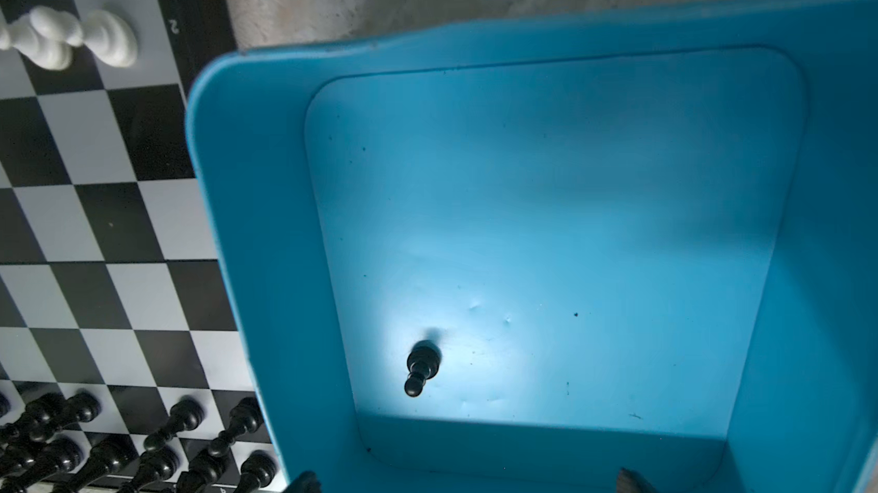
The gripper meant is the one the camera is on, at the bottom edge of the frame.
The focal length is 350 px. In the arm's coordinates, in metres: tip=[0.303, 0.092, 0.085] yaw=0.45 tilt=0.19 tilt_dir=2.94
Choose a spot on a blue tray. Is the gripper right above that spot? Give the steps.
Blue tray: at (256, 254)
Spot straight below the gripper: (486, 345)
Gap right in the image ≈ -0.072 m
Gap up in the image ≈ 0.051 m
Image right, in the arm's axes = (cos(yaw), sin(yaw)) = (cos(0.45), sin(0.45)) = (0.900, 0.435)
Image up, in the arm's axes = (-sin(yaw), cos(yaw)) = (-0.435, 0.900)
Move = gap right * image right + gap up * image up = -0.072 * (0.900, 0.435) + 0.051 * (-0.435, 0.900) = (-0.087, 0.015) m
New position = tip + move = (0.303, 0.092) + (-0.087, 0.015) = (0.216, 0.107) m
Distance to move = sqrt((-0.087)^2 + 0.015^2) = 0.088 m
Lined up (within 0.02 m)? 0.088 >= 0.02, so no
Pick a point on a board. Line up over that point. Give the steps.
Board: at (62, 227)
Spot straight below the gripper: (486, 345)
Gap right in the image ≈ -0.190 m
Gap up in the image ≈ 0.051 m
Image right, in the arm's axes = (cos(yaw), sin(yaw)) = (cos(0.45), sin(0.45)) = (0.900, 0.435)
Image up, in the arm's axes = (-sin(yaw), cos(yaw)) = (-0.435, 0.900)
Move = gap right * image right + gap up * image up = -0.190 * (0.900, 0.435) + 0.051 * (-0.435, 0.900) = (-0.193, -0.037) m
New position = tip + move = (0.303, 0.092) + (-0.193, -0.037) = (0.110, 0.055) m
Distance to move = sqrt((-0.193)^2 + (-0.037)^2) = 0.197 m
Lined up to begin with (within 0.02 m)? 0.197 >= 0.02, so no
